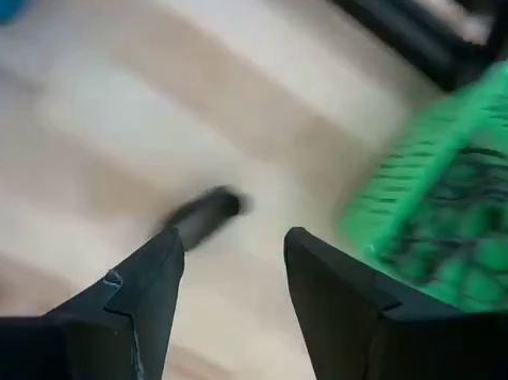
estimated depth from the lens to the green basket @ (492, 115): 174mm.
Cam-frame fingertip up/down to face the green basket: Up.
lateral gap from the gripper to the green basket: Right by 135mm.
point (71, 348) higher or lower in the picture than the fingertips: Lower.
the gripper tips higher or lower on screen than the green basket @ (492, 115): Lower.
